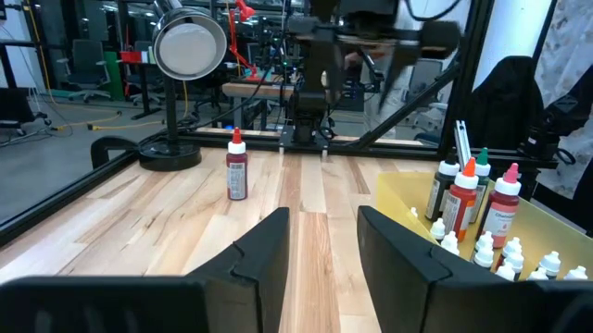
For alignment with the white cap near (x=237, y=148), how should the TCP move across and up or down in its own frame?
10.9 centimeters left; 7.7 centimeters down

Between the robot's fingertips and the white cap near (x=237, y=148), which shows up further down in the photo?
the robot's fingertips

